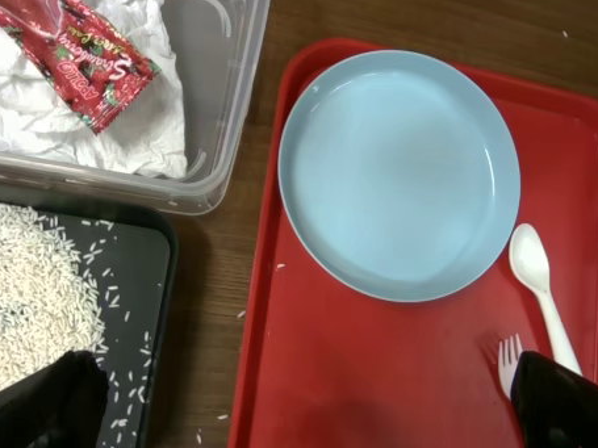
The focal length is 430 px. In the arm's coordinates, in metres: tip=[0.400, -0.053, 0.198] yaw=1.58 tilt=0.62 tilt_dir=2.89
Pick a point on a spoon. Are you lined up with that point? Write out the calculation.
Spoon: pixel (529, 260)
Spot straight below the gripper: (255, 314)
Offset right in the picture: about 0.209 m
Offset up in the picture: about 0.039 m
Picture right, in the arm's axes = (cos(yaw), sin(yaw)) = (cos(1.58), sin(1.58)) = (-0.009, 1.000)
Picture up, in the arm's axes = (-sin(yaw), cos(yaw)) = (-1.000, -0.009)
Move = offset right * picture right + offset up * picture up = 0.209 * (-0.009, 1.000) + 0.039 * (-1.000, -0.009) = (-0.041, 0.209) m
Goal = tip + move = (0.400, -0.053) + (-0.041, 0.209) = (0.359, 0.156) m
Distance to move = sqrt((-0.041)^2 + 0.209^2) = 0.213 m
Lined up (within 0.02 m)? 0.213 >= 0.02, so no
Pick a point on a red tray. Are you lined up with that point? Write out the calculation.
Red tray: pixel (368, 384)
Spot straight below the gripper: (255, 314)
Offset right in the picture: about 0.083 m
Offset up in the picture: about -0.051 m
Picture right, in the arm's axes = (cos(yaw), sin(yaw)) = (cos(1.58), sin(1.58)) = (-0.009, 1.000)
Picture up, in the arm's axes = (-sin(yaw), cos(yaw)) = (-1.000, -0.009)
Move = offset right * picture right + offset up * picture up = 0.083 * (-0.009, 1.000) + (-0.051) * (-1.000, -0.009) = (0.050, 0.083) m
Goal = tip + move = (0.400, -0.053) + (0.050, 0.083) = (0.450, 0.030) m
Distance to move = sqrt(0.050^2 + 0.083^2) = 0.097 m
Lined up (within 0.02 m)? 0.097 >= 0.02, so no
